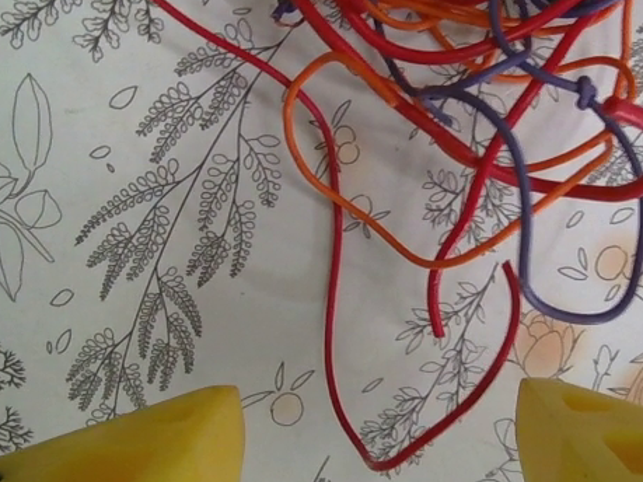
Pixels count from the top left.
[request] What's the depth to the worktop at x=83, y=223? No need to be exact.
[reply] 127 mm.
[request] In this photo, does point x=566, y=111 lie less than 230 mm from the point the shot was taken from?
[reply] yes
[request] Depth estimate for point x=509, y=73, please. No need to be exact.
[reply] It's roughly 121 mm from the lens.
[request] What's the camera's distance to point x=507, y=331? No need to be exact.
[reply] That's 132 mm.
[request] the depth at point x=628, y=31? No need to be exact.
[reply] It's 119 mm away.
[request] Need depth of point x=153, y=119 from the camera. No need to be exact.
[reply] Its depth is about 123 mm.
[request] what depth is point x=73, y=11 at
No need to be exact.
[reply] Estimated at 119 mm.
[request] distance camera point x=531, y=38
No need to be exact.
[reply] Somewhere near 117 mm.
